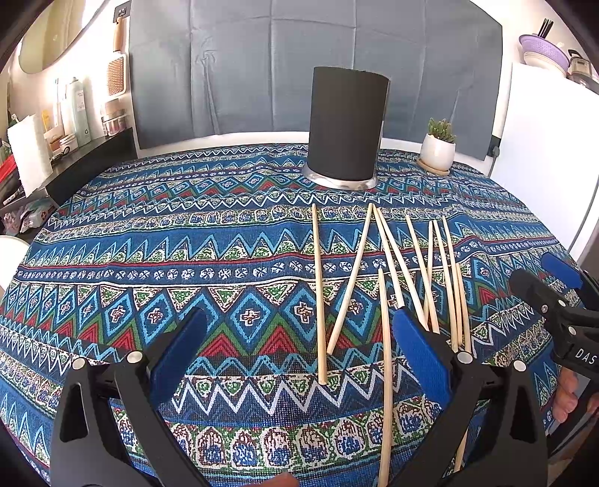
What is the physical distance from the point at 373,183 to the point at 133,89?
0.639 metres

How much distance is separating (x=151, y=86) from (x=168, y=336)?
0.638 m

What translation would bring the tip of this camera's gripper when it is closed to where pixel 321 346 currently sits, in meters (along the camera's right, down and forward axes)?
(0.014, 0.028, 0.003)

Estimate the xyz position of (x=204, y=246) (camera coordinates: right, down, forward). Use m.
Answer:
(-0.087, 0.002, 0.202)

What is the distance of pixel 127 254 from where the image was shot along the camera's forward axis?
7.31 inches

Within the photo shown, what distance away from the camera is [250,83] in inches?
17.69

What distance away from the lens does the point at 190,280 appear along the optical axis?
170mm

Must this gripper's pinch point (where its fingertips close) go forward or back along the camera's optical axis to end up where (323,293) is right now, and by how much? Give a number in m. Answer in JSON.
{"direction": "forward", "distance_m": 0.039}

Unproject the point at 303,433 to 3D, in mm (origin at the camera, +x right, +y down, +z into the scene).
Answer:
(3, 99, 91)

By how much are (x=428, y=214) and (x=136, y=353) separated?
1.065 feet

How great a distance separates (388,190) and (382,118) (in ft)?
0.350

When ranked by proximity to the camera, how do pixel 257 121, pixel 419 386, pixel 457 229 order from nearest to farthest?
pixel 419 386 < pixel 457 229 < pixel 257 121

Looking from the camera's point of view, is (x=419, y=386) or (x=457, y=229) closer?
(x=419, y=386)

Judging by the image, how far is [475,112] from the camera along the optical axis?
0.512m

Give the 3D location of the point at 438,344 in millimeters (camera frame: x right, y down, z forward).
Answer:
(56, 40, 73)

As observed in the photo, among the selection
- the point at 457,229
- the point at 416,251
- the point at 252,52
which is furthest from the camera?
the point at 252,52

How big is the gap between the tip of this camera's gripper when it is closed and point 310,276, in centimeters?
5.4

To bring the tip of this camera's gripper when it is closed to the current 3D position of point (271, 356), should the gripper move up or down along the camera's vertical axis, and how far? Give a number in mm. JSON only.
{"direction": "down", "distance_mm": 33}

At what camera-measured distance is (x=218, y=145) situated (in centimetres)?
53.9

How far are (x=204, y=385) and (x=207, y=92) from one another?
59.3 cm

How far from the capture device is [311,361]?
12.7cm

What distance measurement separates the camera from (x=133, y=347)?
0.385ft

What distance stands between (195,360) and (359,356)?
0.336ft

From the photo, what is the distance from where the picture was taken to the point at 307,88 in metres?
0.475

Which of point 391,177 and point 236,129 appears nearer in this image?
point 391,177

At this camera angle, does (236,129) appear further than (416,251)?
Yes

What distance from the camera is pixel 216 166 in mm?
357
